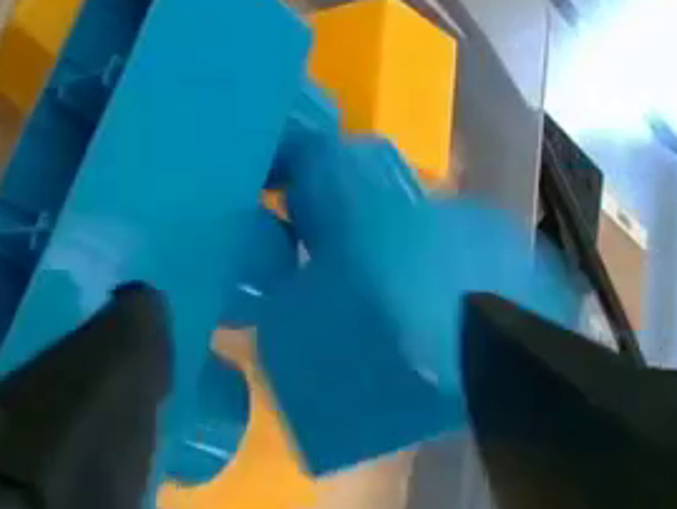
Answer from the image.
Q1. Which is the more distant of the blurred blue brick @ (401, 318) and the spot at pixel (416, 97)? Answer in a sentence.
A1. I'd go with the spot at pixel (416, 97).

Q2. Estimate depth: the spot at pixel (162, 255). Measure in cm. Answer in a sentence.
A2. The spot at pixel (162, 255) sits about 14.1 cm away.

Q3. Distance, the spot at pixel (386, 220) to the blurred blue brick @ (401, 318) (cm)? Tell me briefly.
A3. Estimated: 1.9 cm.

